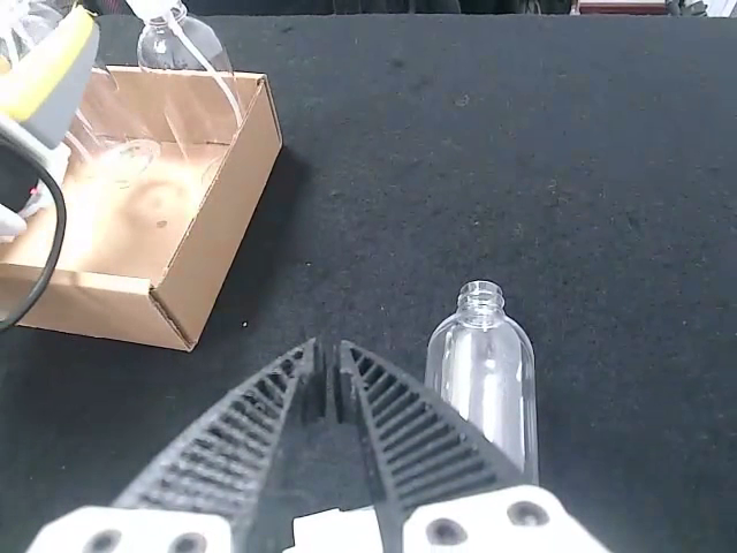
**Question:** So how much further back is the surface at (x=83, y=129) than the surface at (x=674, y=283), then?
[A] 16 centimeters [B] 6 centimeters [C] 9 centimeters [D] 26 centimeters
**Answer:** C

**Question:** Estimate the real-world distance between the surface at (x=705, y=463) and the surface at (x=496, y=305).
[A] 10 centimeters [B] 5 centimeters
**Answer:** A

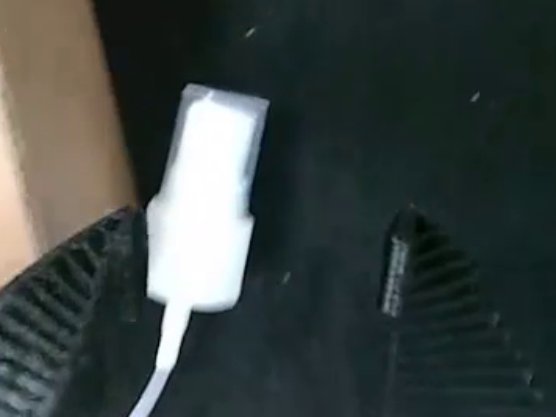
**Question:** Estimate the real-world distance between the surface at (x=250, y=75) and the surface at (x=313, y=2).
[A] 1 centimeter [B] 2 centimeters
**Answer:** B

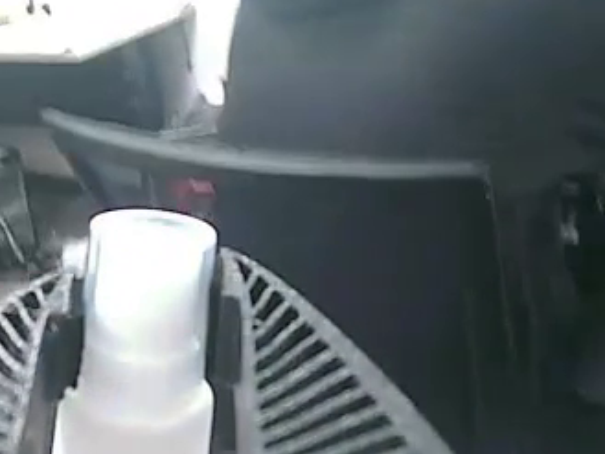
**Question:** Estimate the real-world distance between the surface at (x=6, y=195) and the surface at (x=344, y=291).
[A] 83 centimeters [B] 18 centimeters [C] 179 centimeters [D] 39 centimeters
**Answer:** C

